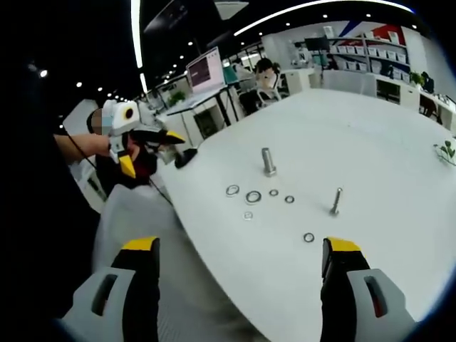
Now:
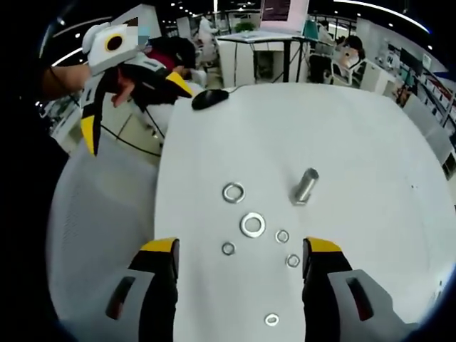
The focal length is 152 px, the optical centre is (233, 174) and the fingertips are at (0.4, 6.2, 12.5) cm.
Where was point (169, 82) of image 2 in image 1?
[169, 136]
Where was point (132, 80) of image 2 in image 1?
[138, 144]
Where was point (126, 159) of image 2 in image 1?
[147, 206]
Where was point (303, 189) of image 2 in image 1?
[267, 164]
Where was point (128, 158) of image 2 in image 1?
[148, 204]
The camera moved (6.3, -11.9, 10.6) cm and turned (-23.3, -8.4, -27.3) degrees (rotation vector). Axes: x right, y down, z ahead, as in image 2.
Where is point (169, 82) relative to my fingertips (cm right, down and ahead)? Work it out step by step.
Match in image 1: (169, 136)
Lens distortion: too large to triangulate
Depth ≈ 16.2 cm
Right of the camera ≈ -8.5 cm
Down from the camera ≈ -12.3 cm
From the fingertips = (right, down, depth) − fingertips = (-8.5, -12.3, 16.2) − (0.4, 6.2, 12.5) = (-8.9, -18.5, 3.7) cm
Between the fingers? no
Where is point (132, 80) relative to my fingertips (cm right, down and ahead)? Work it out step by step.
Match in image 1: (138, 144)
Lens distortion: too large to triangulate
Depth ≈ 16.2 cm
Right of the camera ≈ -15.5 cm
Down from the camera ≈ -14.5 cm
From the fingertips = (right, down, depth) − fingertips = (-15.5, -14.5, 16.2) − (0.4, 6.2, 12.5) = (-15.9, -20.7, 3.7) cm
Between the fingers? no
